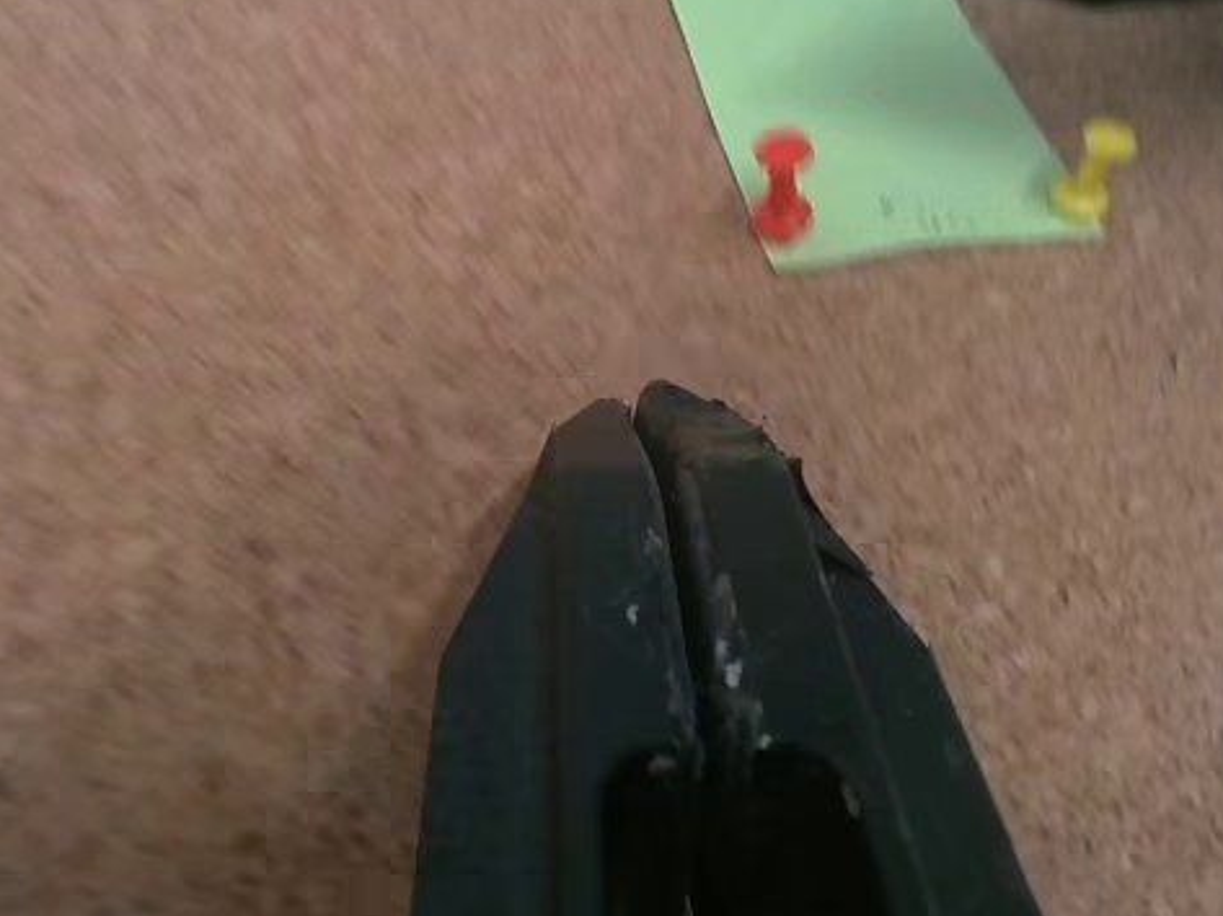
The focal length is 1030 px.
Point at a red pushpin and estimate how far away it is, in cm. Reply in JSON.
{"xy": [779, 182], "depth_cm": 12.3}
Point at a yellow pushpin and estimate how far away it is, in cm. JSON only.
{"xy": [1092, 172], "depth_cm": 13.9}
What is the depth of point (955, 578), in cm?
10.5
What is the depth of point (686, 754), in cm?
5.6
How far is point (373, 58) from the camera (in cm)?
14.0
